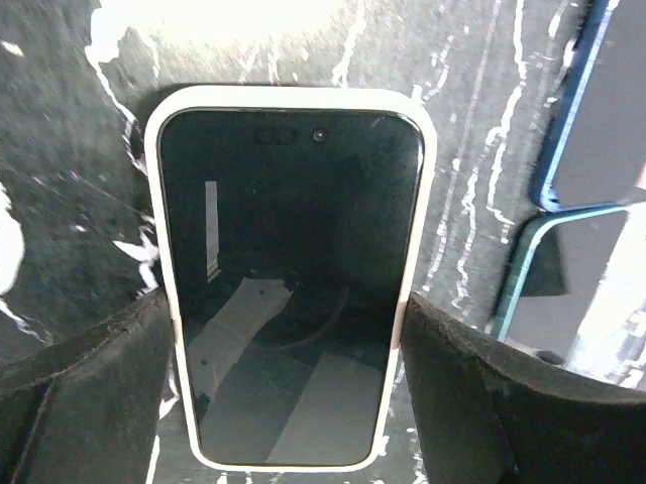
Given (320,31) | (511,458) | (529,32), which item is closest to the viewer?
(511,458)

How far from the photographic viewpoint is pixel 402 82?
0.502 feet

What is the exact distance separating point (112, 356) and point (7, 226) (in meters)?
0.057

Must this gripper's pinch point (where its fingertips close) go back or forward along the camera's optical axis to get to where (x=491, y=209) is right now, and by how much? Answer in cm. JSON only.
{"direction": "forward", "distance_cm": 5.4}

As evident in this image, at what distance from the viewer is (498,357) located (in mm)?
88

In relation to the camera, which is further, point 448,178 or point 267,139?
point 448,178

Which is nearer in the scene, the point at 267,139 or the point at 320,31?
the point at 267,139

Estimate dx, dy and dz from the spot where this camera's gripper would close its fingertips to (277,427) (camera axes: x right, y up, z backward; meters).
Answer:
(-0.005, -0.049, -0.011)

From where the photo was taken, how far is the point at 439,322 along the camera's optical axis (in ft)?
0.365

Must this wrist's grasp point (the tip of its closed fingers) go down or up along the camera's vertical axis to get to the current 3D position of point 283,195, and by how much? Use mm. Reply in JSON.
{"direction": "up", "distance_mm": 32}

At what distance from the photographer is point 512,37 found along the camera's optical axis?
0.167 meters

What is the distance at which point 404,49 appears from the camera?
0.148 m

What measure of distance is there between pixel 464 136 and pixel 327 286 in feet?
0.294

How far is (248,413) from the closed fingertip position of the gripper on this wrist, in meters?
0.046

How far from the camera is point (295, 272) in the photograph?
0.425 feet

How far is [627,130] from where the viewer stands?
0.216 meters

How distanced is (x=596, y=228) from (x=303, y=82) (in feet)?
0.641

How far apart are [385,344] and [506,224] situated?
0.104 metres

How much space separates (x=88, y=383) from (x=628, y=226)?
0.952 feet

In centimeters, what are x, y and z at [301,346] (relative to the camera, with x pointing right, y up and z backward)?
(-0.7, -3.4, -14.2)

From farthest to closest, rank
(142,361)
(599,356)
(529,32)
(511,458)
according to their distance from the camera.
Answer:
(599,356), (529,32), (142,361), (511,458)

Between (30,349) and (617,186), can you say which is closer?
(30,349)

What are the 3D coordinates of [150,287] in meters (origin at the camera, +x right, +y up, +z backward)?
(-0.058, -0.015, -0.142)

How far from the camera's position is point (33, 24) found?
99 mm

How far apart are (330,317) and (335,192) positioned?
1.63 inches

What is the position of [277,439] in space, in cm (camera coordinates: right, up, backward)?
(-1.8, -7.4, -16.3)

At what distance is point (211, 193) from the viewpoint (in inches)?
4.58
